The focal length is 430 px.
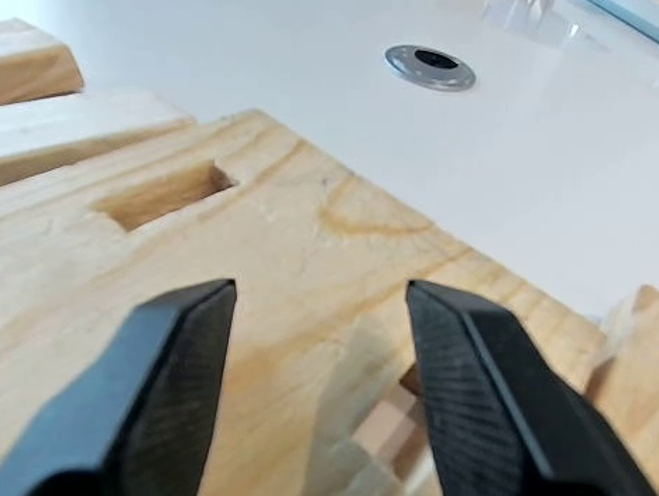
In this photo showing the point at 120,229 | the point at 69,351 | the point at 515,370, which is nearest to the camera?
the point at 515,370

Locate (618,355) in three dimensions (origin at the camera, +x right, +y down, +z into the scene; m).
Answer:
(0.082, 0.031, 0.124)

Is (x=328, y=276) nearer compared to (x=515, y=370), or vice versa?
(x=515, y=370)

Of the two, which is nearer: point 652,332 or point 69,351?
point 69,351

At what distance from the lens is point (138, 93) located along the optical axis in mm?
173

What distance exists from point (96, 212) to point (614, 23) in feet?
1.790

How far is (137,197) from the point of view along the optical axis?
134 millimetres

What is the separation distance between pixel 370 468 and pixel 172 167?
0.111 metres

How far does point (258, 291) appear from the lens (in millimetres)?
116

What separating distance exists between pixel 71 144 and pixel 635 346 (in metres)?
0.187

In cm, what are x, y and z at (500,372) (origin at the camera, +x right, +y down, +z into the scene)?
(2.5, 1.8, 6.2)

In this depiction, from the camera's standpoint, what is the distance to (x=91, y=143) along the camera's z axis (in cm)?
14.6

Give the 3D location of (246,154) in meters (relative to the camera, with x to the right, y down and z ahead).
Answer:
(-0.031, -0.034, 0.158)

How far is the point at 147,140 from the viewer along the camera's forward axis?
0.153 m

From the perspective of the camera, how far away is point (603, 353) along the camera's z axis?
0.414ft

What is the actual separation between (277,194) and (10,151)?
85mm

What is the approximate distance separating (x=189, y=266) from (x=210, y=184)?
0.047 metres

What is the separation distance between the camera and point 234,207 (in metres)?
0.137

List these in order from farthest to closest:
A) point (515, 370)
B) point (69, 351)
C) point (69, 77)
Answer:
point (69, 77), point (69, 351), point (515, 370)

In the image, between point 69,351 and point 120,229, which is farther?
point 120,229

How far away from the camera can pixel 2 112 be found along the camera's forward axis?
0.496 ft

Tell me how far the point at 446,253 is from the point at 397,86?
14.3 cm

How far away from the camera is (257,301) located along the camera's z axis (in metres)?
0.114
